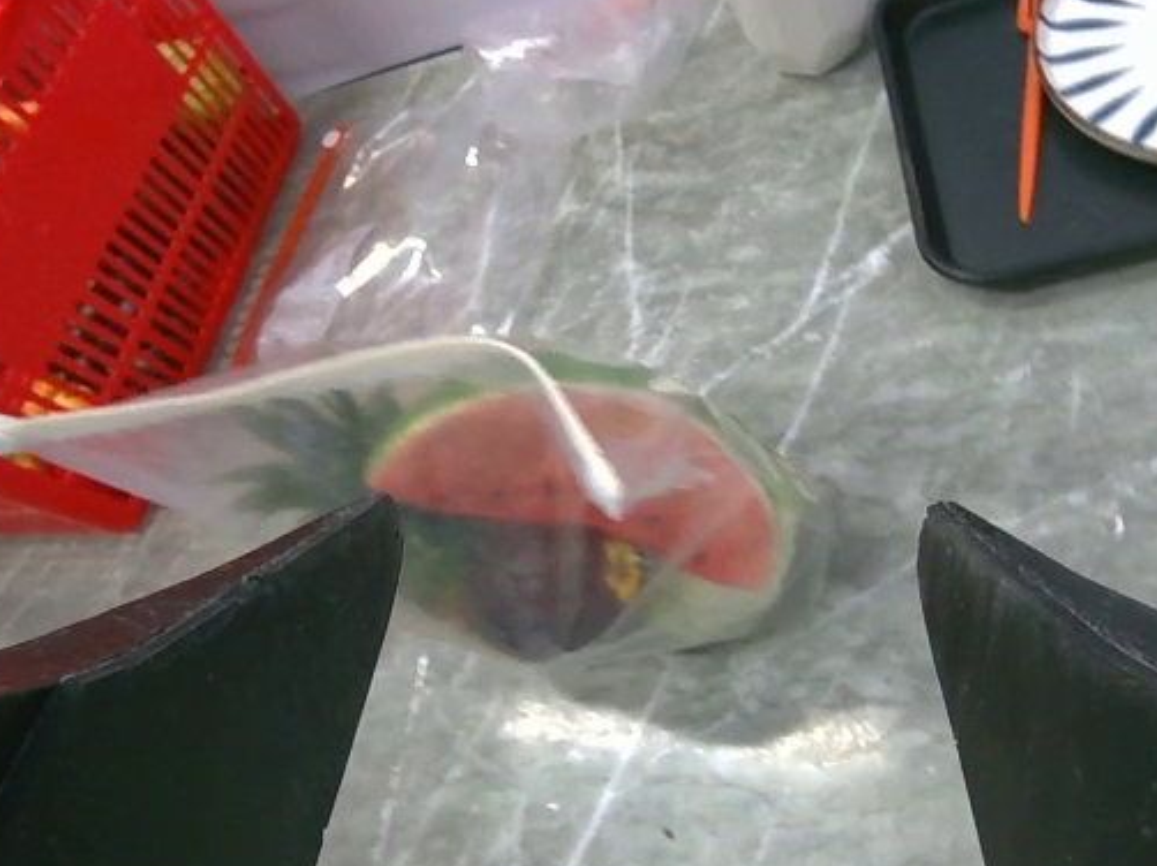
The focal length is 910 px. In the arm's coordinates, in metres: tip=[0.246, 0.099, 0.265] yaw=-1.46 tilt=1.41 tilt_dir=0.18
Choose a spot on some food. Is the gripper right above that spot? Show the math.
Food: pixel (515, 553)
Going straight down, the gripper lands at: (941, 758)
Offset right in the picture: about -0.112 m
Offset up in the picture: about 0.053 m
Picture right, in the arm's axes = (cos(yaw), sin(yaw)) = (cos(-1.46), sin(-1.46)) = (0.111, -0.994)
Picture up, in the arm's axes = (-sin(yaw), cos(yaw)) = (0.994, 0.111)
Move = offset right * picture right + offset up * picture up = -0.112 * (0.111, -0.994) + 0.053 * (0.994, 0.111) = (0.040, 0.117) m
Target = tip + move = (0.246, 0.099) + (0.040, 0.117) = (0.286, 0.216) m
Length of the move = sqrt(0.040^2 + 0.117^2) = 0.124 m
Lined up (within 0.02 m)? 0.124 >= 0.02, so no
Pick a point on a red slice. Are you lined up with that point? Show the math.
Red slice: pixel (485, 459)
Going straight down, the gripper lands at: (941, 758)
Offset right in the picture: about -0.094 m
Offset up in the picture: about 0.065 m
Picture right, in the arm's axes = (cos(yaw), sin(yaw)) = (cos(-1.46), sin(-1.46)) = (0.111, -0.994)
Picture up, in the arm's axes = (-sin(yaw), cos(yaw)) = (0.994, 0.111)
Move = offset right * picture right + offset up * picture up = -0.094 * (0.111, -0.994) + 0.065 * (0.994, 0.111) = (0.054, 0.101) m
Target = tip + move = (0.246, 0.099) + (0.054, 0.101) = (0.300, 0.200) m
Length of the move = sqrt(0.054^2 + 0.101^2) = 0.115 m
Lined up (within 0.02 m)? 0.115 >= 0.02, so no
